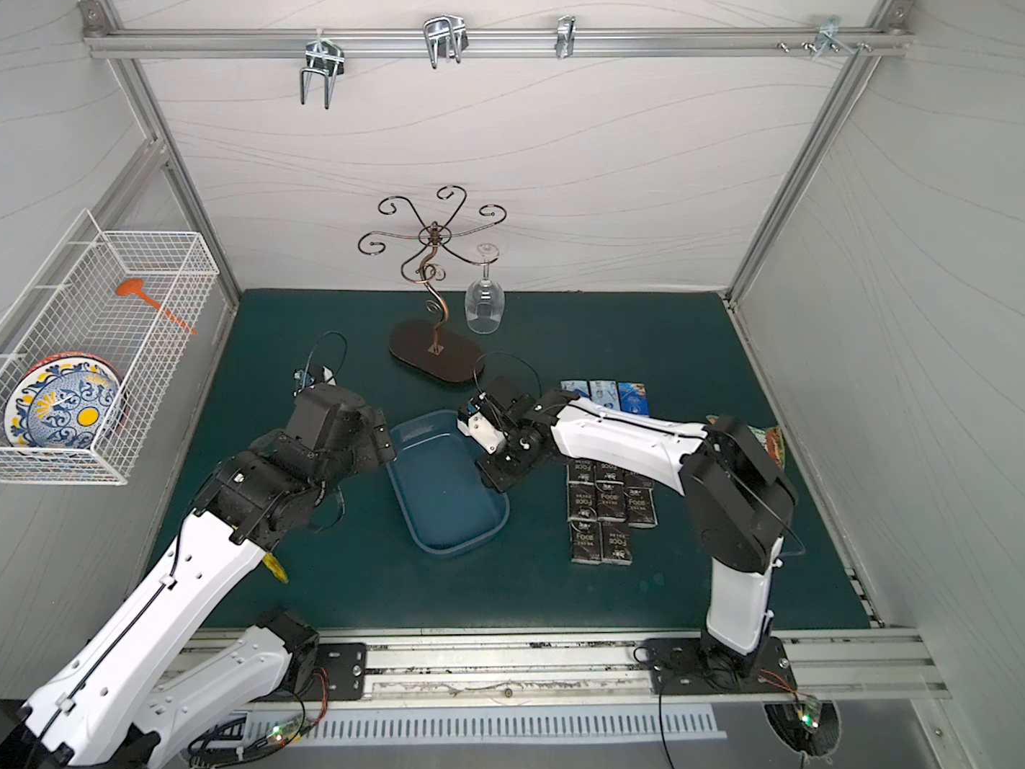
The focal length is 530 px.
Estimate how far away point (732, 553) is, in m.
0.510
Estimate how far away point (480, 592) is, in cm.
82.2
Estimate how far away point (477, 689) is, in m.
0.742
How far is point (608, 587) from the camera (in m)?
0.830
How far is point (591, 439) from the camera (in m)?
0.607
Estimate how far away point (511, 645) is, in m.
0.785
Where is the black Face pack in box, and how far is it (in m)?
(585, 542), 0.853 m
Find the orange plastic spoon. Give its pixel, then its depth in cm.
(134, 286), 79.6 cm
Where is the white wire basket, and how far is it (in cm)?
(74, 380), 63.3 cm
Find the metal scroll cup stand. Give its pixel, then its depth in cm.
(421, 347), 110.6 cm
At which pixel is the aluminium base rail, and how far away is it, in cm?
(527, 662), 76.8 cm
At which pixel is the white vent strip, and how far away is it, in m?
(329, 726), 0.715 m
